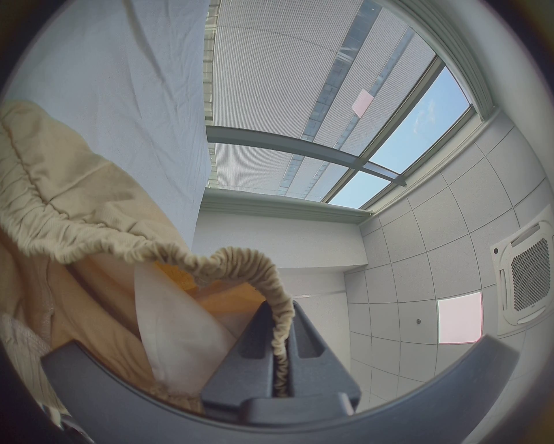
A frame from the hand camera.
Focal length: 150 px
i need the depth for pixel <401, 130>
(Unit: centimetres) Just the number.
113.7
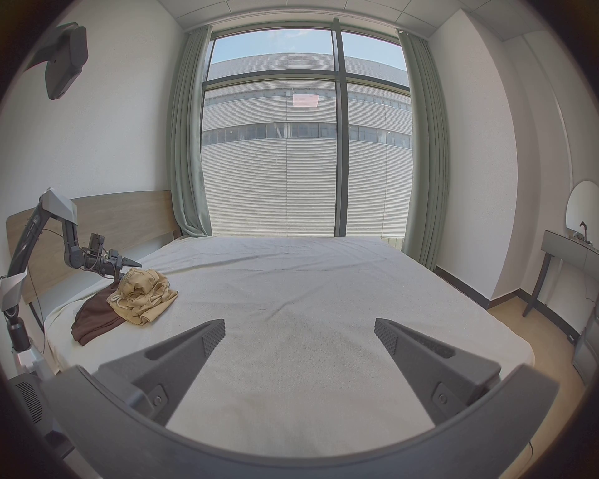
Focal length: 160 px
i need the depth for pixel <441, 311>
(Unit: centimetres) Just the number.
43.6
